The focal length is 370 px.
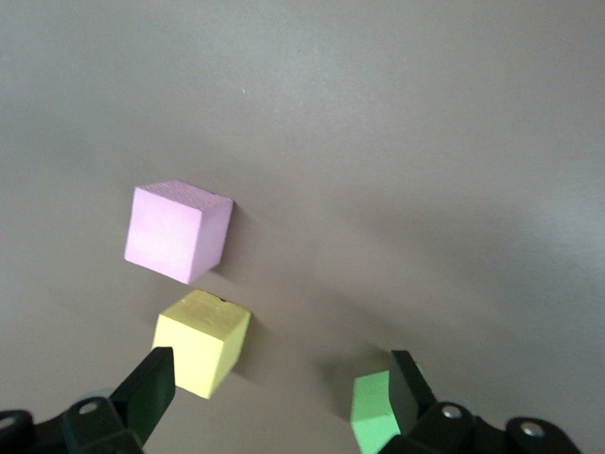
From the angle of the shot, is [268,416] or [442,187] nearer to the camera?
[442,187]

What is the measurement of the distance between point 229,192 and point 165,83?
11.1cm

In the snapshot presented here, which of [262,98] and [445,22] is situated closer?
[445,22]

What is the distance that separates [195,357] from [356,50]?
281 mm

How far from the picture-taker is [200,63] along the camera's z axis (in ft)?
1.031

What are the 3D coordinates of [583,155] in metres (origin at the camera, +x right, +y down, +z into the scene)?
(0.206, -0.056, 0.268)

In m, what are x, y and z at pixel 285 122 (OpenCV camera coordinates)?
(-0.017, -0.092, 0.310)

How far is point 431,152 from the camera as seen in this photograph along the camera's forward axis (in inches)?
11.42

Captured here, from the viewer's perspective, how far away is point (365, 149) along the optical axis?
0.300 metres

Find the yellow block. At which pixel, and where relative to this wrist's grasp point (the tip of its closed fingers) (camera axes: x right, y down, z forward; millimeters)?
(201, 340), offset (-75, 28, 135)

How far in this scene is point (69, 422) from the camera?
0.098 metres

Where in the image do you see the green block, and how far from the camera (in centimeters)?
[371,425], 28.2 centimeters

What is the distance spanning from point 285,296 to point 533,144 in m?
0.239

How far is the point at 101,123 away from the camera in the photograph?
346mm

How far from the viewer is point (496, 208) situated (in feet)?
0.946

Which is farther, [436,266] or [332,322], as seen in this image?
[332,322]

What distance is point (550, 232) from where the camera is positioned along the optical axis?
28.4 cm

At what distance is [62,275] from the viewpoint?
0.393 meters

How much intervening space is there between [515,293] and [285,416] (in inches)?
9.73
